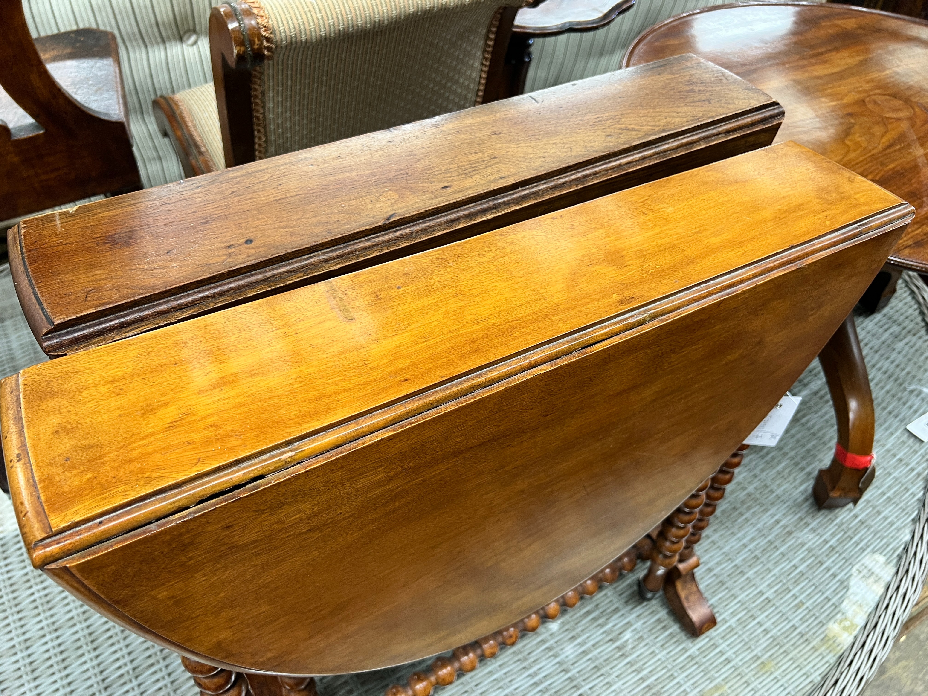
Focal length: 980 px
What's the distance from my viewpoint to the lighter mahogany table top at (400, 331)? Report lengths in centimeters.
76.9
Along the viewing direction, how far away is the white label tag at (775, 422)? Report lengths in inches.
51.0
